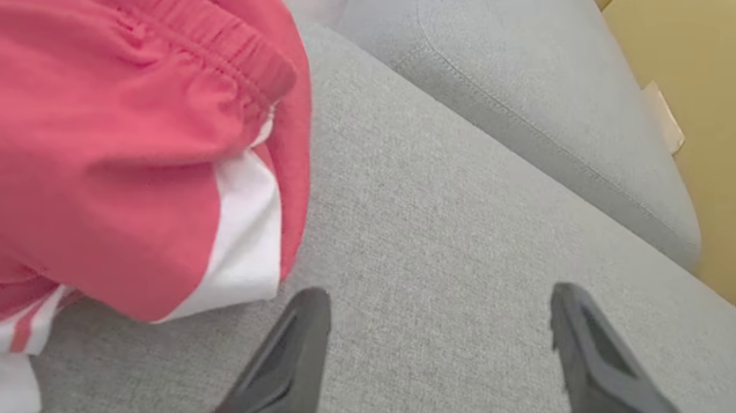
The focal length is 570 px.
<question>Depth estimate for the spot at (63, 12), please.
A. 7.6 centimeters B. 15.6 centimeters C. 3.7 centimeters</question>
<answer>B.</answer>
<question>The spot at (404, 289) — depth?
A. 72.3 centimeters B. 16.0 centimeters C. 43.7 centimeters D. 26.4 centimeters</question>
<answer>D.</answer>
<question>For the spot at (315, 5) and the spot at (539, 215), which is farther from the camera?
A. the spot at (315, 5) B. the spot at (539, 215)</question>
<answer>A.</answer>
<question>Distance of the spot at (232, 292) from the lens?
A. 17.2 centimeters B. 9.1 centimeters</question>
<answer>A.</answer>
